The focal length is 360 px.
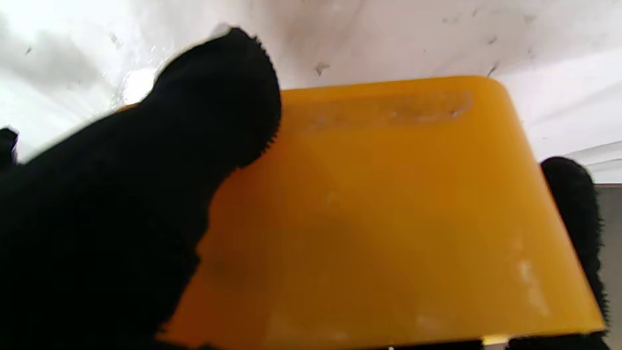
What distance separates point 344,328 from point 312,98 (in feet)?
0.210

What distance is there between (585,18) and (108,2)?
0.211m

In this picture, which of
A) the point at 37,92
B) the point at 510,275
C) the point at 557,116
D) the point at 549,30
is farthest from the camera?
the point at 37,92

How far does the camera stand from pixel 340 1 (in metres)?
0.153

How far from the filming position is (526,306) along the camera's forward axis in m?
0.080

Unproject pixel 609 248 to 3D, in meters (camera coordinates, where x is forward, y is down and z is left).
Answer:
(0.292, 0.065, -0.265)

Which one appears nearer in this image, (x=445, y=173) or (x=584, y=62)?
(x=445, y=173)

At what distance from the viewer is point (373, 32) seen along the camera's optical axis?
168 mm

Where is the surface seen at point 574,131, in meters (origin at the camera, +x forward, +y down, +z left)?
(0.220, -0.028, -0.170)

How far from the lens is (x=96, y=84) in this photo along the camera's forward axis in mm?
315

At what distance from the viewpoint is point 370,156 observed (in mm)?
99

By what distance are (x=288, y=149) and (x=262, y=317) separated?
44 mm

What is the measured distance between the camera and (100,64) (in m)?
0.272

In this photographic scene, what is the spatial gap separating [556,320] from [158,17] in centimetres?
21.1

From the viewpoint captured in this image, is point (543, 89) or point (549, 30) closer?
point (549, 30)

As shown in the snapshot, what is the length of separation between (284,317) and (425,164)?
0.054m

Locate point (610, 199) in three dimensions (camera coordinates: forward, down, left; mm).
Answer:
(304, 22, -274)

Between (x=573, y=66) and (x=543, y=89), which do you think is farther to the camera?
(x=543, y=89)

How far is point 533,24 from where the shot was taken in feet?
0.456

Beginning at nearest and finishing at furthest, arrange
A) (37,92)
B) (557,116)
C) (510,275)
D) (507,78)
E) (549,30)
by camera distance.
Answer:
1. (510,275)
2. (549,30)
3. (507,78)
4. (557,116)
5. (37,92)

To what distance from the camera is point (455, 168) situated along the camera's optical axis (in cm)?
9.6

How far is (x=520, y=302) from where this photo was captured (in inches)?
3.17

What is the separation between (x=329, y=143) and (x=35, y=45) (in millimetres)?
256
